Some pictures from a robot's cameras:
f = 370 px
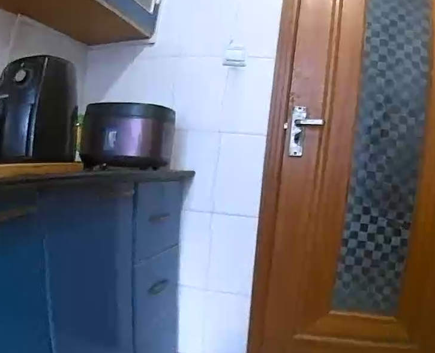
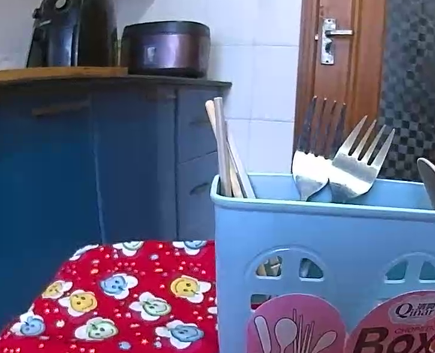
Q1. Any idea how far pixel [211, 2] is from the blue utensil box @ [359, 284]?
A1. 4.8 feet

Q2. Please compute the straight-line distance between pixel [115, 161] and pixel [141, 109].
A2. 0.5 feet

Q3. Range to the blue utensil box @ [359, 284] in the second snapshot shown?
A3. 0.5 feet

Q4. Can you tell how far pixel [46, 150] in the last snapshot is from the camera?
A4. 2.0 feet

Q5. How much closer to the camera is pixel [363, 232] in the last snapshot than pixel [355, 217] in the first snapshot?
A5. 3.6 feet

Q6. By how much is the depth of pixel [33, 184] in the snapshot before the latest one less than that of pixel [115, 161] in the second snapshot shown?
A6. 0.8 feet

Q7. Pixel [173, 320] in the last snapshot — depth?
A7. 1.0 feet

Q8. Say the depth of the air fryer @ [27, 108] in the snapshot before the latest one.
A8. 2.6 feet

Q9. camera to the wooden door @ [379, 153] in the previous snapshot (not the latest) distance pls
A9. 4.0 feet

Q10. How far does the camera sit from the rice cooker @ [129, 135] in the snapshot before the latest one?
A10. 3.7 feet

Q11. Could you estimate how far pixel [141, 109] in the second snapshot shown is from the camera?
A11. 3.0 feet

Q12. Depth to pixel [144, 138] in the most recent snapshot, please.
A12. 3.1 feet

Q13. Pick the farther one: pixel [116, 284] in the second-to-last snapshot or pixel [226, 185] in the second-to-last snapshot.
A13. pixel [226, 185] in the second-to-last snapshot

